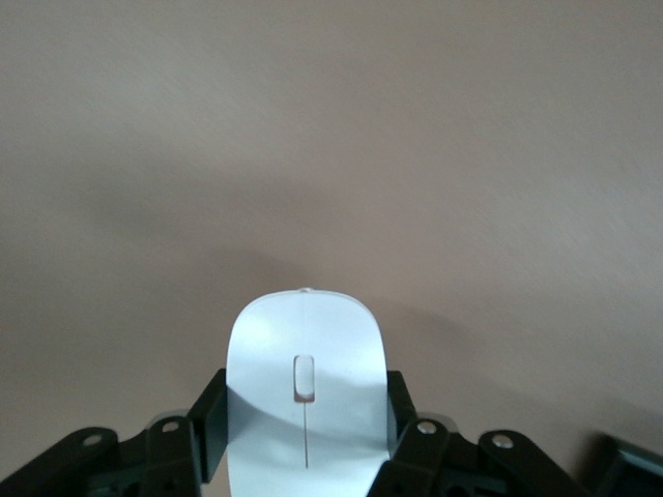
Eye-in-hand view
Length of the straight line joining the white mouse at x=306, y=388 and the spot at pixel x=45, y=226?
7.7 inches.

distance from camera to the spot at pixel x=264, y=208?
8.3 inches.

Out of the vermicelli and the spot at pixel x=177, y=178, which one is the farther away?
Can't see any vermicelli.

